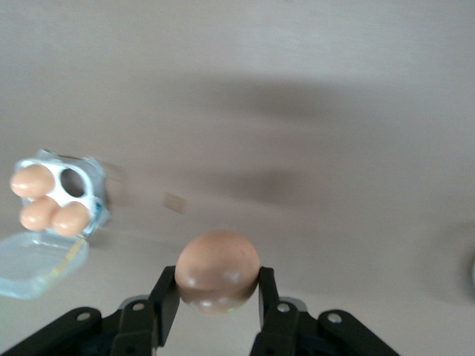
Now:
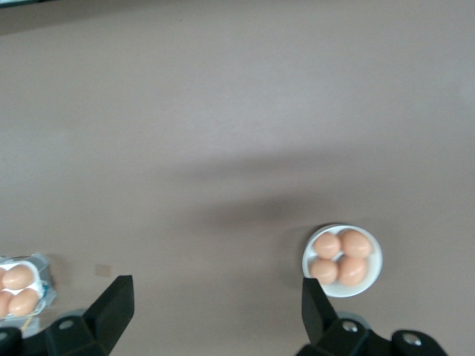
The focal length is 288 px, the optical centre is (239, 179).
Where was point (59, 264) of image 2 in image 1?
[119, 179]
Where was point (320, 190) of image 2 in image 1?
out of view
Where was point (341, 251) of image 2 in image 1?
out of view
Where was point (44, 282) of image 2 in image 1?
[98, 201]
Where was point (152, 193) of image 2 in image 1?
[278, 111]
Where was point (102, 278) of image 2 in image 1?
[172, 212]
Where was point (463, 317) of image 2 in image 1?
out of view
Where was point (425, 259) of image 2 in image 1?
out of view
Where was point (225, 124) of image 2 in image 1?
[451, 16]
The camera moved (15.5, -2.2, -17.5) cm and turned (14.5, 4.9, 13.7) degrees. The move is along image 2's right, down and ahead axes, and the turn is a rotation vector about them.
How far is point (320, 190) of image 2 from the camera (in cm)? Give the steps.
Same point in image 1: out of view, so can't triangulate
Depth by eye ≈ 48.2 cm
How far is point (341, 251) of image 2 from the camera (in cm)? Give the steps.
Same point in image 1: out of view, so can't triangulate
Depth by eye ≈ 46.7 cm
